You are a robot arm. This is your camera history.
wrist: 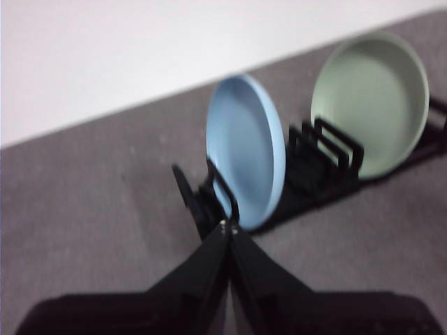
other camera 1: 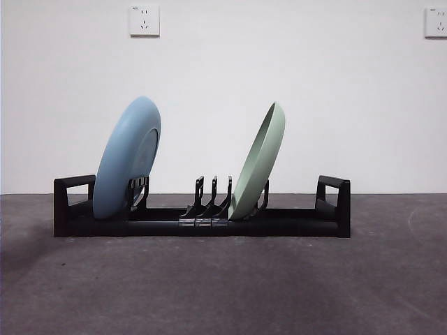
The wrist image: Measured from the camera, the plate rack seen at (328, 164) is 16.7 in away.
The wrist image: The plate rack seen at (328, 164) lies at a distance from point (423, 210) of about 5.3 in.
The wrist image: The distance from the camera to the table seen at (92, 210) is 20.8 in.
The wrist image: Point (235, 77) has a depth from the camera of 15.7 in.
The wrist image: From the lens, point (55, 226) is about 20.3 in away.
